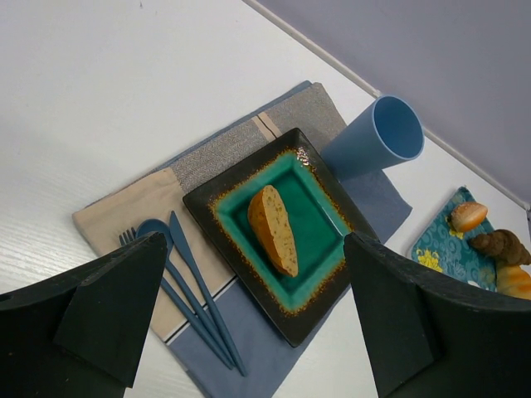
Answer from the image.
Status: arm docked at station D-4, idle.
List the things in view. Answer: Cup, square plate, bread, fork, spoon, knife, placemat, patterned dish or cloth, gripper fingers
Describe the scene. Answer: A white table holds a patchwork placemat with a dark-rimmed green square plate, a piece of bread on it, blue cutlery and a blue cup. At the right, several bread-like items sit on something teal with a yellow pattern. Two dark gripper fingers reach in from the bottom of the view.
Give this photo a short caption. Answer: A place setting with bread and a cup
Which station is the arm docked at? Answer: D-4
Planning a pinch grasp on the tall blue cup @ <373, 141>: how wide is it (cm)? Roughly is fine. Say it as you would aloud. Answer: seven centimetres
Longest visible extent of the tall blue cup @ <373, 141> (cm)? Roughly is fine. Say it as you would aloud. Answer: thirteen centimetres
